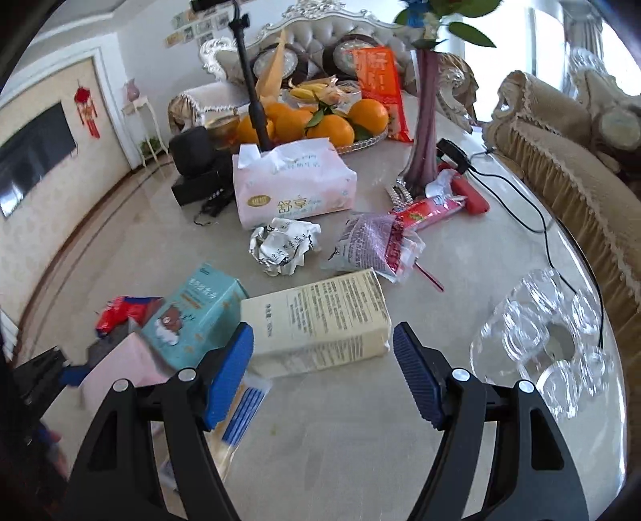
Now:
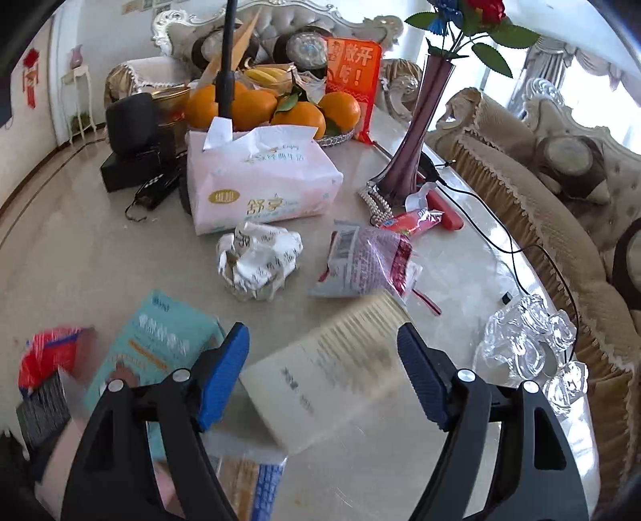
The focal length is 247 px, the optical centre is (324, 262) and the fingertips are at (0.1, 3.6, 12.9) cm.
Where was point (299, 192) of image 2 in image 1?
[318, 191]
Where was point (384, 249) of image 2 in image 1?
[380, 230]
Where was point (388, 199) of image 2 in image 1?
[412, 190]
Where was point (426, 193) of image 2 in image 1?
[449, 181]
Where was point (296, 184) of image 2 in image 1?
[314, 185]
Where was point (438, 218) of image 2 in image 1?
[459, 203]
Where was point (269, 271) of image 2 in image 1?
[286, 251]
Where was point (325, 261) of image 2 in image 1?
[335, 244]
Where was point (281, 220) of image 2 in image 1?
[312, 216]
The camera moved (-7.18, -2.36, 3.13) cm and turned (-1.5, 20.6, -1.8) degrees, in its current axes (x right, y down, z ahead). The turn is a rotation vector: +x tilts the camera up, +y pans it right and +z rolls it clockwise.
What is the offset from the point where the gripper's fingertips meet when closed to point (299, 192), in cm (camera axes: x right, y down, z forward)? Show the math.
In image 1: (318, 191)
Lens distortion: small
Corrected for the turn = (318, 191) rotated by (1.5, -20.6, 1.8) degrees = (226, 176)
Parallax in x = 226 − 299 = -73 px
Pixels from centre = 226 − 324 = -98 px
Depth = (focal length × move right − pixels from centre × move ahead) ÷ parallax = (247 × (-7.18) − (-98) × 3.13) ÷ (-73) = (-1773.46 − (-306.74)) ÷ (-73) = -1466.72 ÷ (-73) = 20.1 cm
Right of the camera ≈ -2.1 cm
Down from the camera ≈ -5.9 cm
From the fingertips = (right, down, depth) − fingertips = (-2.1, -5.9, 20.1) − (0.1, 3.6, 12.9) = (-2.2, -9.5, 7.2) cm
Would the fingertips close on that exact spot? no
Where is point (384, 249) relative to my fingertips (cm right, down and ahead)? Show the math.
In image 1: (380, 230)
Lens distortion: small
Corrected for the turn = (380, 230) rotated by (1.5, -20.6, 1.8) degrees = (291, 224)
Parallax in x = 291 − 384 = -93 px
Pixels from centre = 291 − 324 = -33 px
Depth = (focal length × move right − pixels from centre × move ahead) ÷ parallax = (247 × (-7.18) − (-33) × 3.13) ÷ (-93) = (-1773.46 − (-103.29)) ÷ (-93) = -1670.17 ÷ (-93) = 18.0 cm
Right of the camera = (x − centre x) × depth ÷ focal length = (384 − 324) × 18.0 ÷ 247 = 4.4 cm
Down from the camera = (y − centre y) × depth ÷ focal length = (249 − 262) × 18.0 ÷ 247 = -0.9 cm
From the fingertips = (right, down, depth) − fingertips = (4.4, -0.9, 18.0) − (0.1, 3.6, 12.9) = (4.3, -4.5, 5.1) cm
Would the fingertips close on that exact spot? no
